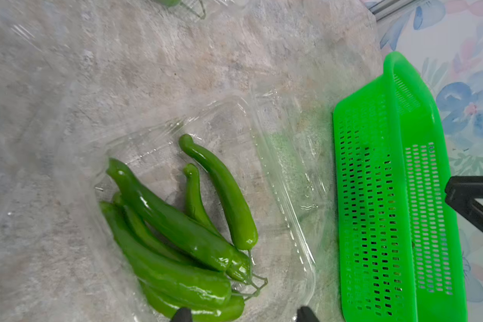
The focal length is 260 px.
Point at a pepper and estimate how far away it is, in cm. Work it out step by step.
Position in the image: (244, 233)
Opposite edges: (197, 144), (253, 246)
Size in the image = sqrt((253 - 197)^2 + (246 - 144)^2) = 116 px
True size: about 9.0 cm
Depth = focal length * true size / size in the image = 260 * 9.0 / 116 = 20.2 cm
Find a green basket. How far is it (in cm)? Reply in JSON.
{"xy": [403, 301], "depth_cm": 26.4}
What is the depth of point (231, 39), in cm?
27.0
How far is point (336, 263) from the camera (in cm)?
34.9
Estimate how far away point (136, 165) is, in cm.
18.6
